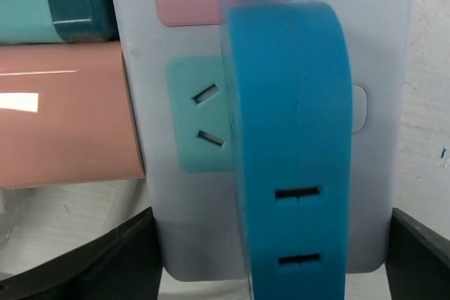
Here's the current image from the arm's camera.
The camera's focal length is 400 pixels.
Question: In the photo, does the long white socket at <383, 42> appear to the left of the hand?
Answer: no

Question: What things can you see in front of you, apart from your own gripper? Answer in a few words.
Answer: White panel with slotted squares, blue slotted piece, salmon-pink object, teal object

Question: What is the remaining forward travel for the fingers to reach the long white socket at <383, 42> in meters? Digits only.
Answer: 0.010

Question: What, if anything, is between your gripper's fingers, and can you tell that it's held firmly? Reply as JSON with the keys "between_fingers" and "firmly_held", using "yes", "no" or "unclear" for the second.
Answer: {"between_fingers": "pale grey-white panel with a blue slotted piece over it", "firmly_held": "unclear"}

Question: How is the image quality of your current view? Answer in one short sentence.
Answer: The view is fairly clear but a little soft, with a bright reflection on the left.

